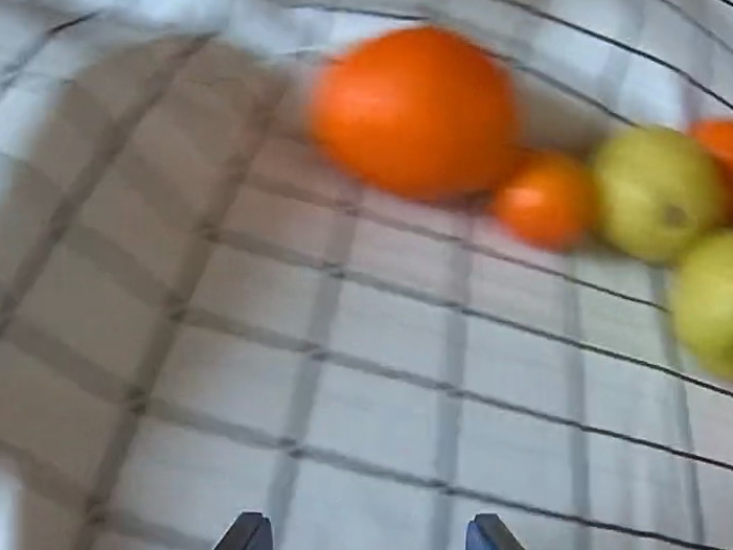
To pick up the large orange located at column 417, row 113, how wide is it across? Reply in plain English.
The breadth of the large orange located at column 417, row 113 is about 0.079 m.
Find the distance between the large orange located at column 417, row 113 and the camera. Reply in plain English.
The z-distance from the camera to the large orange located at column 417, row 113 is 0.282 m.
